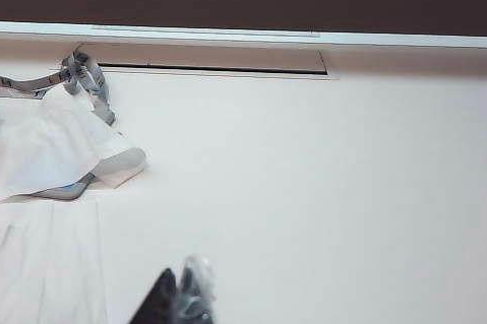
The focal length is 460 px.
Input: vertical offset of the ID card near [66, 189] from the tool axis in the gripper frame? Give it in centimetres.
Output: Move the gripper 18.8 cm down.
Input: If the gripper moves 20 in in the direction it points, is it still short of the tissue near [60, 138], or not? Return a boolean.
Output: false
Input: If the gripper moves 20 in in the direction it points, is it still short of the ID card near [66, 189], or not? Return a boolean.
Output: false
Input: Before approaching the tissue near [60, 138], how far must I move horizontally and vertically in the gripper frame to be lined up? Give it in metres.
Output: It's 0.153 m left and 0.183 m down.
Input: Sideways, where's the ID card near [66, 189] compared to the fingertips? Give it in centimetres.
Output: Something like 12.8 cm left.
